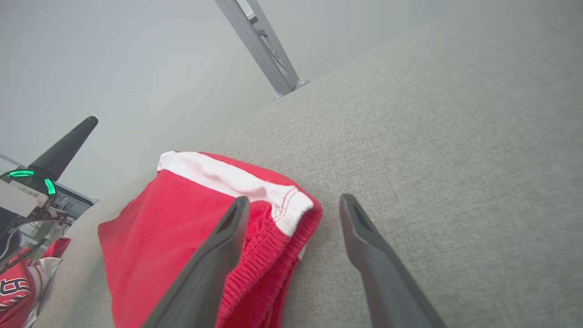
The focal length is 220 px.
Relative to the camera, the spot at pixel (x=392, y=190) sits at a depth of 14 centimeters.
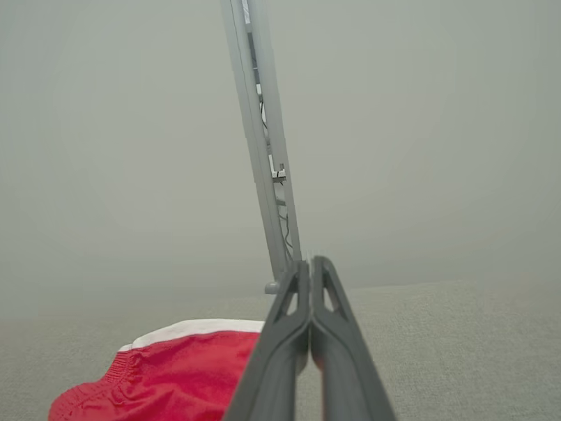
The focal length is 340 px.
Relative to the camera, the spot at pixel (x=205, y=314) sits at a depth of 45 centimeters.
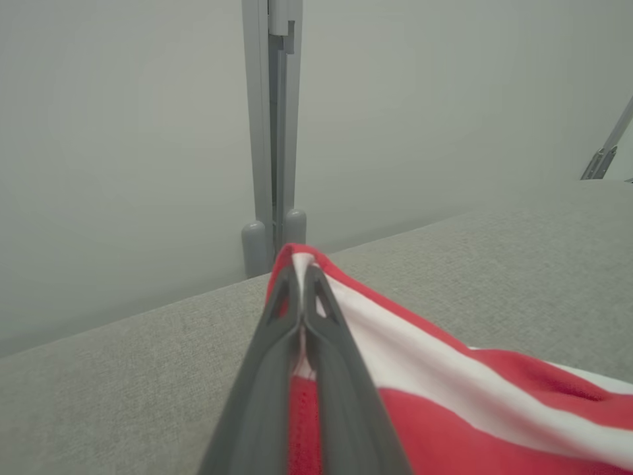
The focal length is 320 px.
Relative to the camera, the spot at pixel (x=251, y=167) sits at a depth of 45 centimeters.
